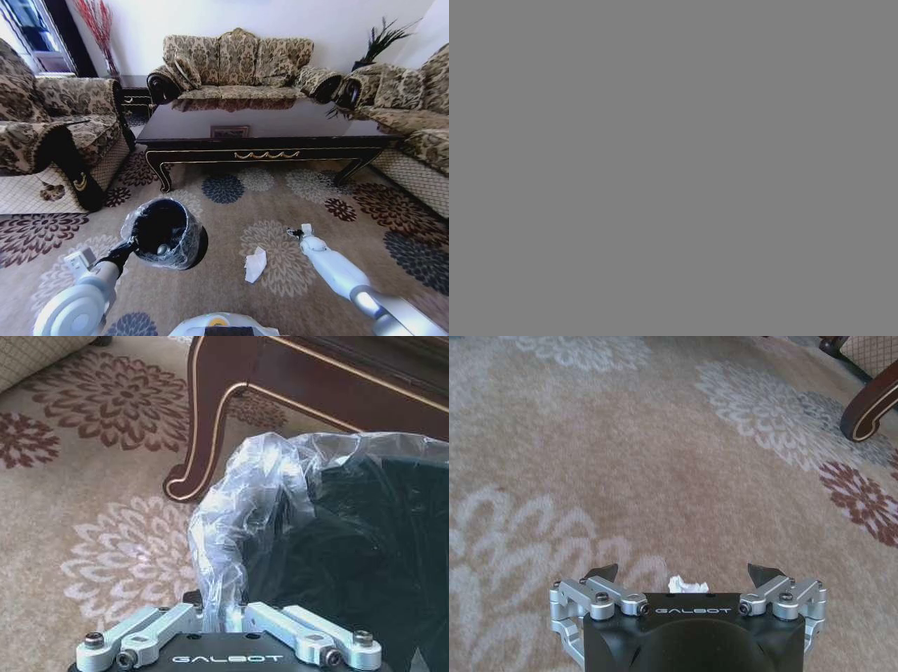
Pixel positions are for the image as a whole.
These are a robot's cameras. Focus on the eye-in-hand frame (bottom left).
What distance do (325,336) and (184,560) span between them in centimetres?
46.7

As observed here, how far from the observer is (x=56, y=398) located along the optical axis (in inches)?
41.39

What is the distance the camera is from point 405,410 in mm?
707

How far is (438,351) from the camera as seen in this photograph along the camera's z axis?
0.63m

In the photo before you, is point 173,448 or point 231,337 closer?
point 231,337

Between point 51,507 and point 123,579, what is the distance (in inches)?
8.41

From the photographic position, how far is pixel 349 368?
2.236 feet

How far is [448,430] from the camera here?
71.4cm

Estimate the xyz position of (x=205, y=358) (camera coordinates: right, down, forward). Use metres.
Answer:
(-0.035, -0.260, 0.720)

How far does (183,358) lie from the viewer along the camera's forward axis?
5.149ft

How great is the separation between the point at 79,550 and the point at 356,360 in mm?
576

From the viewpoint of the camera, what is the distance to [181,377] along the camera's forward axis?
4.689ft

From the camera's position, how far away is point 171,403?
4.143 feet

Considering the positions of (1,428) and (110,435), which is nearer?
(1,428)

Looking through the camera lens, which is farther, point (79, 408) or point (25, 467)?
point (79, 408)

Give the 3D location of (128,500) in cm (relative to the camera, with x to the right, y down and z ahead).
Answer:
(-20.8, -0.8, 85.4)

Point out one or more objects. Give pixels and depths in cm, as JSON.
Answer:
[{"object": "carved table leg", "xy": [207, 410], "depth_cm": 77.8}]

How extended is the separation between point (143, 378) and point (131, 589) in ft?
2.79
